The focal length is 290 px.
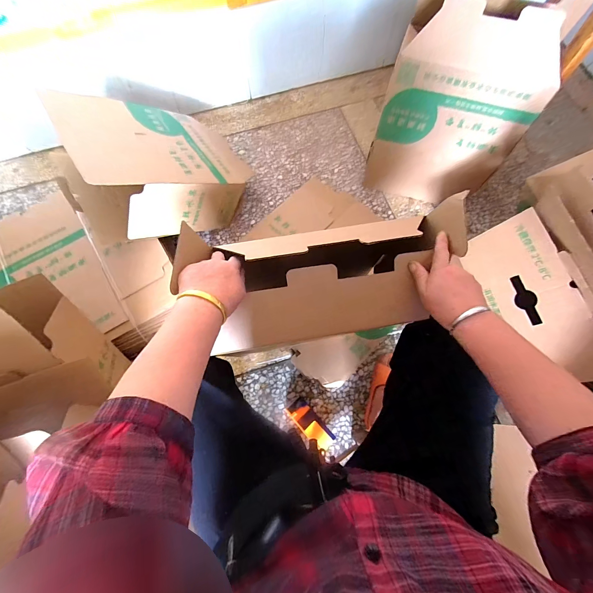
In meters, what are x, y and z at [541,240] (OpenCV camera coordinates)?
(0.542, -0.124, 0.640)

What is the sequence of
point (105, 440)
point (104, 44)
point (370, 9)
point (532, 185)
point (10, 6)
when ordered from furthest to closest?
point (370, 9)
point (104, 44)
point (10, 6)
point (532, 185)
point (105, 440)

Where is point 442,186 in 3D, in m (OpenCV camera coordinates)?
(0.528, -0.400, 1.047)

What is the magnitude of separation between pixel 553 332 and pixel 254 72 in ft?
4.542

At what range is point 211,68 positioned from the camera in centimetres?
115.8

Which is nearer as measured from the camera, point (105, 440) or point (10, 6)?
point (105, 440)

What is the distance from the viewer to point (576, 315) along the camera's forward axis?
59.6 centimetres

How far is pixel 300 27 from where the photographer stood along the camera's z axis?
3.668 ft

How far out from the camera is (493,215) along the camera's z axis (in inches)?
44.15

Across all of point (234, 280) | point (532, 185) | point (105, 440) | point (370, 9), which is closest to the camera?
point (105, 440)

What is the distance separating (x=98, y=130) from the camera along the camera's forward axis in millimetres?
780

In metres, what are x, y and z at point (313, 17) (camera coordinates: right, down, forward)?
(0.065, -1.067, 1.103)

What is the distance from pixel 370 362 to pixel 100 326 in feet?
2.559

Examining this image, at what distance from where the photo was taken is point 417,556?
233mm

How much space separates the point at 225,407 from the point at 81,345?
0.410 metres

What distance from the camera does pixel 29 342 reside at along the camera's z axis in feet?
1.800

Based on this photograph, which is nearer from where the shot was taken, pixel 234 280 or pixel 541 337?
pixel 234 280

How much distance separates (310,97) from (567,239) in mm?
1181

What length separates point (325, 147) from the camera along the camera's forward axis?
3.984ft

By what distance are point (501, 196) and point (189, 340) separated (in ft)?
4.448

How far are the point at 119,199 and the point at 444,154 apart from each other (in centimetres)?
100.9

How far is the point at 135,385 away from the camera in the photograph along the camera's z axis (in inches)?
10.27

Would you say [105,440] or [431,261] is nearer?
[105,440]
